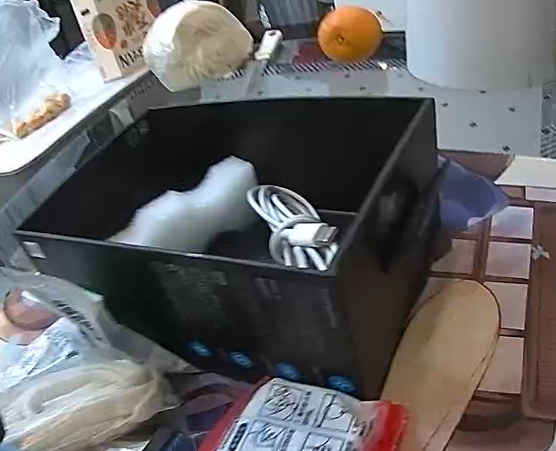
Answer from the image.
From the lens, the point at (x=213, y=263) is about 15.1 cm away.
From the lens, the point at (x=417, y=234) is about 18.9 cm away.
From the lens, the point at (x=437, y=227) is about 23.4 cm away.
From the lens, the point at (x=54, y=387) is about 17.6 cm away.
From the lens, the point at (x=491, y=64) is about 36.7 cm away.
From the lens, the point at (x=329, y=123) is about 23.8 cm away.
